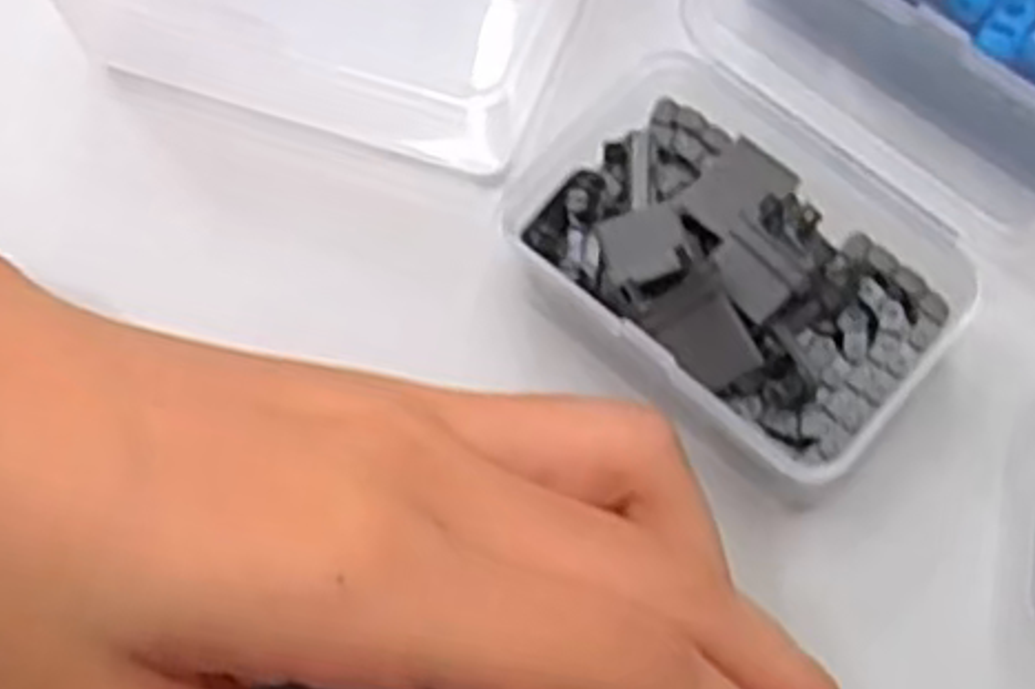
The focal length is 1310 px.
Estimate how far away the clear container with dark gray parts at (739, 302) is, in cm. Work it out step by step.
Endpoints: (551, 144), (909, 399)
Physical size ≈ 7.9 cm
Apparent size = √((909 − 551)² + (399 − 144)²) = 440 px
Depth = focal length × physical size ÷ apparent size = 1310 × 7.9 ÷ 440 = 23.5 cm
